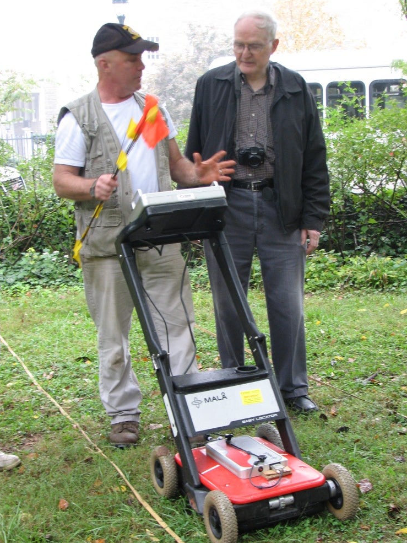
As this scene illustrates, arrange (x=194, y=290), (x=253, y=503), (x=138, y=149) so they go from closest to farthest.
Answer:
(x=253, y=503)
(x=138, y=149)
(x=194, y=290)

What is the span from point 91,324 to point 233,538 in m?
4.18

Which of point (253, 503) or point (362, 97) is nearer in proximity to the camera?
point (253, 503)

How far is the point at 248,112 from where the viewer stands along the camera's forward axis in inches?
159

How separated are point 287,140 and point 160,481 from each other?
6.48 feet

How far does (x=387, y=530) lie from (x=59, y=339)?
3.86m

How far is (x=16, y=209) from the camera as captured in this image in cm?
924

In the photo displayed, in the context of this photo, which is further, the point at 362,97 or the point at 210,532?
the point at 362,97

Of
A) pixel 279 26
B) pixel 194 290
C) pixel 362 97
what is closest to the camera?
pixel 194 290

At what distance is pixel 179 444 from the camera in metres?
3.00

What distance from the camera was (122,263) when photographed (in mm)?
3426

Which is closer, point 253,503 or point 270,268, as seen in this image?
point 253,503

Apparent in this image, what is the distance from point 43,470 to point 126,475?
476 millimetres

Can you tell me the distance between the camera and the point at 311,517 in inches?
117

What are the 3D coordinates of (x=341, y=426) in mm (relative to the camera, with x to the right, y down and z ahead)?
(777, 876, 3941)

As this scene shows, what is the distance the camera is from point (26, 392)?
15.9 feet

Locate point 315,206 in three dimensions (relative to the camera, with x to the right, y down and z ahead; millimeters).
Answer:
(653, -380, 4077)

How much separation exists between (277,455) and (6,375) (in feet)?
9.39

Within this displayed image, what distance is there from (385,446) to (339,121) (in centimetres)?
592

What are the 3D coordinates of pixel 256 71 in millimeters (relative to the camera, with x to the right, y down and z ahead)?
(303, -1135, 3961)

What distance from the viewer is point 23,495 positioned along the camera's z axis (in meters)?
3.30

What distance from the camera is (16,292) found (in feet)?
27.1

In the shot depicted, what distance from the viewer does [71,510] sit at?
3.15 m
